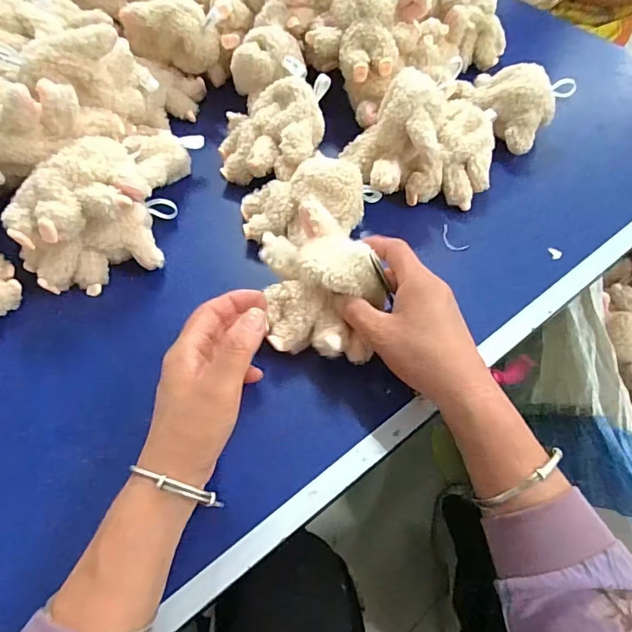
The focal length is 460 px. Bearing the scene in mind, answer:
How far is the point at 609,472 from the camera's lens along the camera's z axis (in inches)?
20.09

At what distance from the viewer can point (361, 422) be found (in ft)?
1.20

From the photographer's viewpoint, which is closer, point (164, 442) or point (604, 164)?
point (164, 442)

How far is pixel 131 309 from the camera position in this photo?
428 mm

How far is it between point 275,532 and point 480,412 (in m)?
0.17

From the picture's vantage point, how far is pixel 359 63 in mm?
486

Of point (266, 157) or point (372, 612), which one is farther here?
point (372, 612)

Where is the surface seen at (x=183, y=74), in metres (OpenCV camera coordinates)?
(-0.163, -0.297, 0.564)

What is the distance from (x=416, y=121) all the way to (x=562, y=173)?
201 mm

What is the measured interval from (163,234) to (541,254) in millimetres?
375

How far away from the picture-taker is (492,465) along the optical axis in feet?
0.99

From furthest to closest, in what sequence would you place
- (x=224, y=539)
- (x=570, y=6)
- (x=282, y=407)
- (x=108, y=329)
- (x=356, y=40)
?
1. (x=570, y=6)
2. (x=356, y=40)
3. (x=108, y=329)
4. (x=282, y=407)
5. (x=224, y=539)

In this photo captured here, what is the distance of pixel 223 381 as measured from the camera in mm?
283

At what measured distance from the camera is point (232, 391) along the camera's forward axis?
0.29 m

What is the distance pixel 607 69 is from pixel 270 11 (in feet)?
1.43

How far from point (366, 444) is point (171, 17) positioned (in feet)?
1.60

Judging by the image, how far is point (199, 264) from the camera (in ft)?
1.50

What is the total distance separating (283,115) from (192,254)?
16.9cm

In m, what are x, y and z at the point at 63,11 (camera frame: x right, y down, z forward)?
(-0.285, -0.344, 0.519)

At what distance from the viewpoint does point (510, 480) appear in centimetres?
29.6

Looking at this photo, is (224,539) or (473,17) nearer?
(224,539)

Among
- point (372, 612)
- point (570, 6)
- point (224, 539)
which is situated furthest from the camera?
point (570, 6)

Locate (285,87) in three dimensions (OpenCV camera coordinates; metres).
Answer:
(-0.031, -0.234, 0.470)
